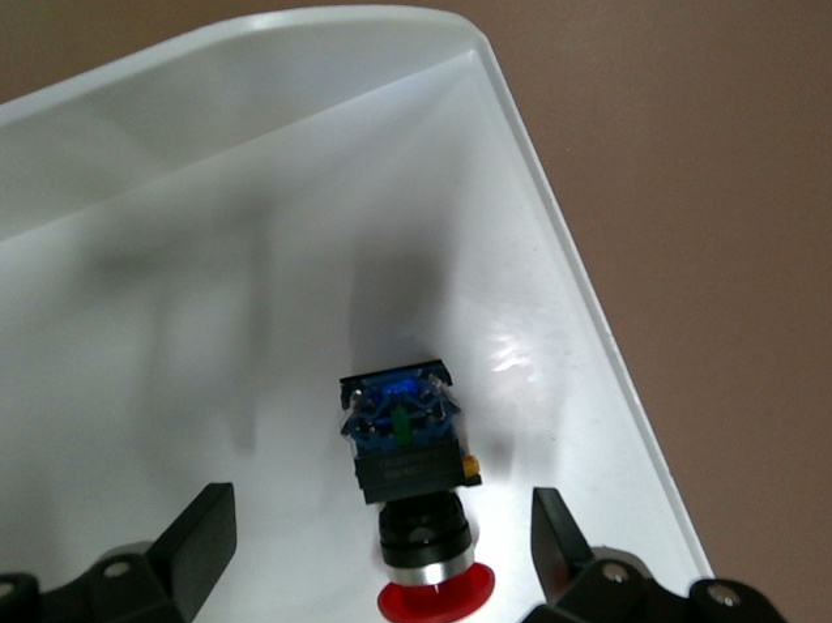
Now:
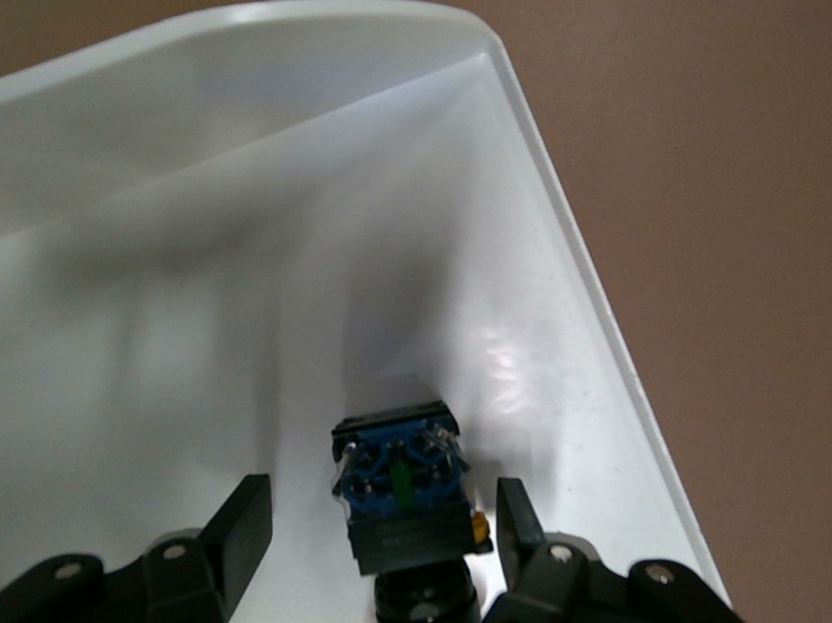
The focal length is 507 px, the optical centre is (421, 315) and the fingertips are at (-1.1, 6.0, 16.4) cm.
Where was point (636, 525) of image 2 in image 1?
[614, 471]
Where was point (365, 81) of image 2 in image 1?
[365, 78]
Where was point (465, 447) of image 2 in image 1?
[457, 395]
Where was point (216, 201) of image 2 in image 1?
[231, 188]
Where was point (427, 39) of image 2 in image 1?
[421, 40]
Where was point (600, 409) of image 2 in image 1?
[580, 367]
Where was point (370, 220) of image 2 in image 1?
[371, 200]
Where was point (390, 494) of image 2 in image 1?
[390, 434]
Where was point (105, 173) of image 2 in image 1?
[132, 166]
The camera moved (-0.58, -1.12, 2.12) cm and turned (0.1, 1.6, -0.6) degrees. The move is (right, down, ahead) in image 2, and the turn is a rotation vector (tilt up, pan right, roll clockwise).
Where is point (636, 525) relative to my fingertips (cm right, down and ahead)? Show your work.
In image 1: (614, 471)
Lens distortion: small
With the camera's turn undone = (614, 471) rotated by (-0.1, -1.6, 0.6) degrees = (596, 472)
Parallax in y = 472 − 525 = -53 px
Pixels from centre = 472 − 315 = 157 px
Depth = (focal length × move down − pixels from centre × move ahead) / parallax = (507 × (-1.12) − 157 × 2.12) / (-53) = (-567.84 − 332.84) / (-53) = -900.68 / (-53) = 17.0 cm
Right of the camera = (x − centre x) × depth / focal length = (636 − 421) × 17.0 / 507 = 7.2 cm
Down from the camera = (y − centre y) × depth / focal length = (525 − 315) × 17.0 / 507 = 7.0 cm
From the fingertips = (right, down, depth) − fingertips = (7.2, 7.0, 17.0) − (-1.1, 6.0, 16.4) = (8.3, 1.0, 0.6) cm
If I closed now, would that point be between the fingertips? no
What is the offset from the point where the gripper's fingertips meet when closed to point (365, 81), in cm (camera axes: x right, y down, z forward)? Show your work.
In image 1: (365, 78)
Lens distortion: small, but the shift is too small to rely on once the turn is undone
Depth by eye ≈ 15.6 cm
Right of the camera = (x − centre x) × depth / focal length = (365 − 421) × 15.6 / 507 = -1.7 cm
Down from the camera = (y − centre y) × depth / focal length = (81 − 315) × 15.6 / 507 = -7.2 cm
From the fingertips = (right, down, depth) − fingertips = (-1.7, -7.2, 15.6) − (-1.1, 6.0, 16.4) = (-0.6, -13.2, -0.8) cm
If I closed now, would that point be between the fingertips? no
